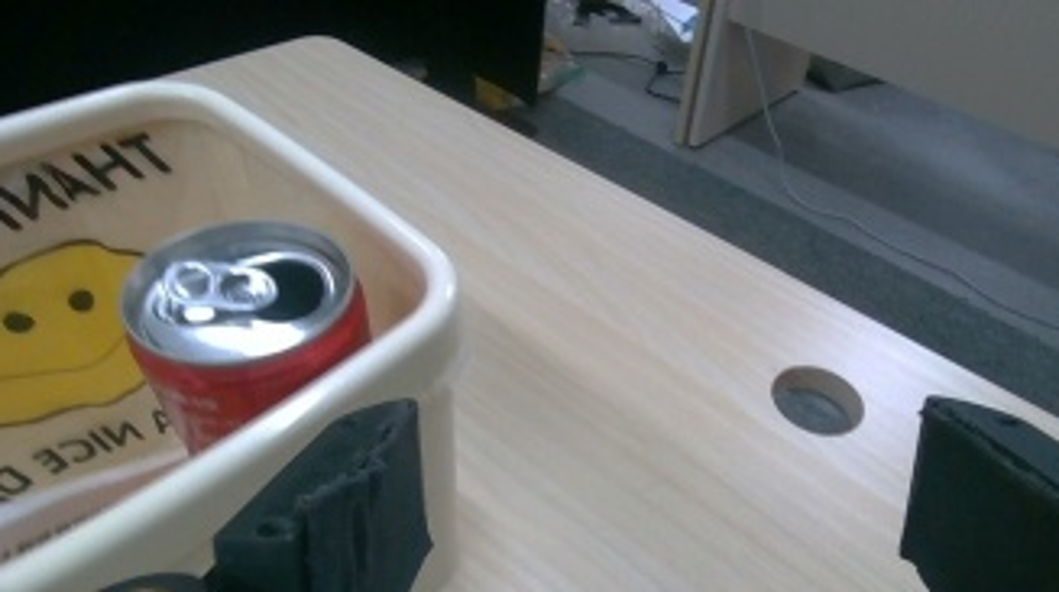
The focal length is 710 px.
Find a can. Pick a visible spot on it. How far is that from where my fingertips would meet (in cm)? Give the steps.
Where the fingertips would meet: at (656, 429), depth ≈ 11.2 cm
Can: at (241, 299), depth ≈ 17.2 cm
Ahead = object depth - fingertip depth = 17.2 - 11.2 = 6.0 cm
Right of the fingertips ≈ -9.7 cm
Down from the fingertips ≈ -2.8 cm
Distance = sqrt(ahead^2 + right^2 + down^2) = sqrt(6.0^2 + (-9.7)^2 + (-2.8)^2) = 11.7 cm
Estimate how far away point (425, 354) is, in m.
0.182
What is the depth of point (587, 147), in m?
1.761
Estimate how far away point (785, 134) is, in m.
1.909
